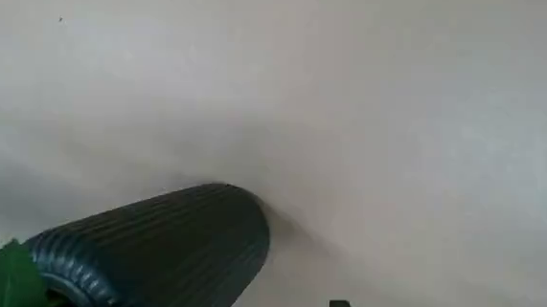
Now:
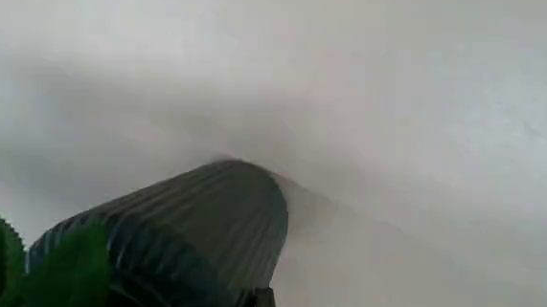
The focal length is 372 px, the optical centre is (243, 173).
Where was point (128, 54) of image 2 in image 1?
[129, 106]
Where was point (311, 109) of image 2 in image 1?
[294, 157]
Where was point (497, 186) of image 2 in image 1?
[461, 225]
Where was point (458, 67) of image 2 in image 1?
[421, 121]
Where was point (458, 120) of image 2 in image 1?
[424, 167]
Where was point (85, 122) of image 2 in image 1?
[88, 168]
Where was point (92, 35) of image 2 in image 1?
[95, 89]
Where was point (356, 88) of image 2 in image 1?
[334, 139]
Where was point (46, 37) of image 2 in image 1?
[53, 90]
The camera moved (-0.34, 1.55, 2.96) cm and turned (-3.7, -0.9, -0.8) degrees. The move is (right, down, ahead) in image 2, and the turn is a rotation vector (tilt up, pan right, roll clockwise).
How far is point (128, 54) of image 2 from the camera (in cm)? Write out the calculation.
In image 1: (129, 106)
Lens distortion: small
With the camera's turn undone = (129, 106) rotated by (3.7, 0.9, 0.8) degrees = (135, 80)
Parallax in y = 80 - 54 = 26 px
Pixels from centre = 80 - 173 = -93 px
Depth = (focal length * move down - pixels from centre * move ahead) / parallax = (372 * 1.55 - (-93) * 2.96) / 26 = (576.6 - (-275.28)) / 26 = 851.88 / 26 = 32.8 cm
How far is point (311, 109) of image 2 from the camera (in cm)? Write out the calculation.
In image 1: (294, 157)
Lens distortion: small
With the camera's turn undone = (294, 157) rotated by (3.7, 0.9, 0.8) degrees = (301, 134)
Parallax in y = 134 - 109 = 25 px
Pixels from centre = 134 - 173 = -39 px
Depth = (focal length * move down - pixels from centre * move ahead) / parallax = (372 * 1.55 - (-39) * 2.96) / 25 = (576.6 - (-115.44)) / 25 = 692.04 / 25 = 27.7 cm
